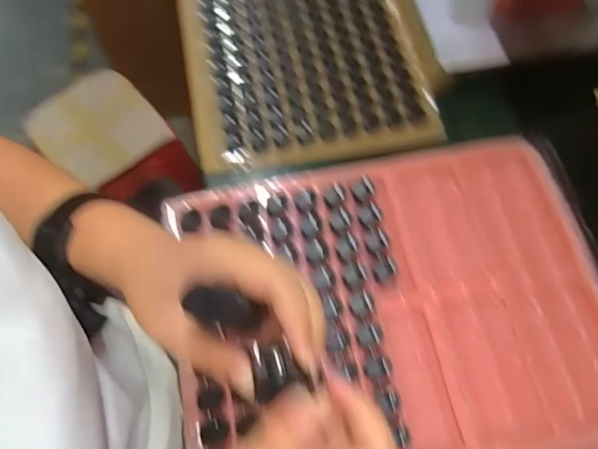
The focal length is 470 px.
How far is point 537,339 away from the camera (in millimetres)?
544

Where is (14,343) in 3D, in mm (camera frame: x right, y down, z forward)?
(-143, 60, 222)

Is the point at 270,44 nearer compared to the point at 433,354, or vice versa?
the point at 433,354

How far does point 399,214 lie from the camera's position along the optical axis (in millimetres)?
603

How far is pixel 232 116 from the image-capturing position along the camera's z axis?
0.74 meters

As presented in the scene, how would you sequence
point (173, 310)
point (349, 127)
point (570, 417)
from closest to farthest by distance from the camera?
point (173, 310)
point (570, 417)
point (349, 127)

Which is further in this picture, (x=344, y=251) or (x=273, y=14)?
(x=273, y=14)

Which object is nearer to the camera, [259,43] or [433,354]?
[433,354]

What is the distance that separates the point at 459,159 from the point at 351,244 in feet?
0.63

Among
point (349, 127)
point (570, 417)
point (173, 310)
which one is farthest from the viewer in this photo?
point (349, 127)

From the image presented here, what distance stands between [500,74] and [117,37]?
105.9 centimetres

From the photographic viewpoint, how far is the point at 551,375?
1.728 feet

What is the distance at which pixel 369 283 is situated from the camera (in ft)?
1.83

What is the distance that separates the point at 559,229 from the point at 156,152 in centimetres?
83.7

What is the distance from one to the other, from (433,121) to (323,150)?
0.562 feet

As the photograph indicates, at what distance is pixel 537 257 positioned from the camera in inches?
23.15

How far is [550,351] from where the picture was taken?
21.14 inches

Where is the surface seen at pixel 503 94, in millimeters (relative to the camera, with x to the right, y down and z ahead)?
(326, -207, 791)

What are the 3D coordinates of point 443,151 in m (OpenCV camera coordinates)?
(0.191, -0.097, 0.648)

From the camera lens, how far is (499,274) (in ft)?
1.91

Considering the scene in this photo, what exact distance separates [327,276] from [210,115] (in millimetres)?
348

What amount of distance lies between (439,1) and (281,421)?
78.7 cm

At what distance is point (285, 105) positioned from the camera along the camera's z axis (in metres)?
0.78
